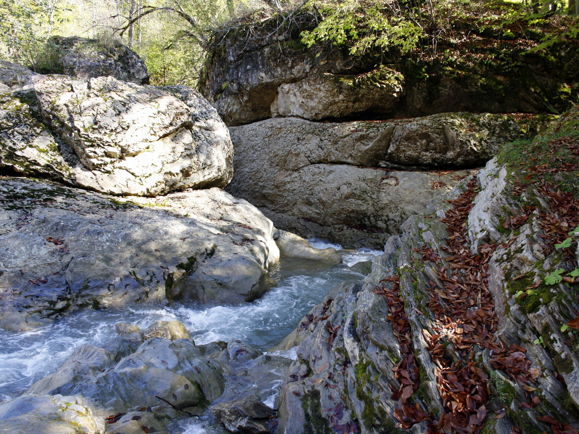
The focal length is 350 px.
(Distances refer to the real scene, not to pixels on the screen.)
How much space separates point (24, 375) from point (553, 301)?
6519mm

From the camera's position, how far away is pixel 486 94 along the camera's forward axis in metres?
11.3

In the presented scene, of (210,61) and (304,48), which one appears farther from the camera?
(210,61)

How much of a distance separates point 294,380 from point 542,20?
13106mm

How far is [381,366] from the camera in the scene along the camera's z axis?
3.69m

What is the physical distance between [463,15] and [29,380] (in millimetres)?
14439

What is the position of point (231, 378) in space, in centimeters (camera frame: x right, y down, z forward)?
(-83, 231, 501)

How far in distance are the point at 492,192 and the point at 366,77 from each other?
7.73 metres

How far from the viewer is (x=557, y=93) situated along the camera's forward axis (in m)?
10.8

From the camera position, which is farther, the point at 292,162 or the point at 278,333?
the point at 292,162

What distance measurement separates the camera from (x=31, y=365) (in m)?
5.11

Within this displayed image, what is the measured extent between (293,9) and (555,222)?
1189 cm

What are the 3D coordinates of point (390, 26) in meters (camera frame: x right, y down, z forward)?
(3.34, -6.28, 11.51)

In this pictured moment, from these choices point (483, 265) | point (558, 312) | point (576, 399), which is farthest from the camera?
point (483, 265)

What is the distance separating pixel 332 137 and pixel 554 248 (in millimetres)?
9230

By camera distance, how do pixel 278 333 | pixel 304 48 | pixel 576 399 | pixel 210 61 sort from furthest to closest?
1. pixel 210 61
2. pixel 304 48
3. pixel 278 333
4. pixel 576 399

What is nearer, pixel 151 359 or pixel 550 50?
pixel 151 359

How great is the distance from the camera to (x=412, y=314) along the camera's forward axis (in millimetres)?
4005

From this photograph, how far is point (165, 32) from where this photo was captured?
17.9m

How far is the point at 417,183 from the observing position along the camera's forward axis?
36.1ft

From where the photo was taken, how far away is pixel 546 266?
11.7ft

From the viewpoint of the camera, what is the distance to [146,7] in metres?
15.9

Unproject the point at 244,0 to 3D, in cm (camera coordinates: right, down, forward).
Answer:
(-207, -994, 1608)
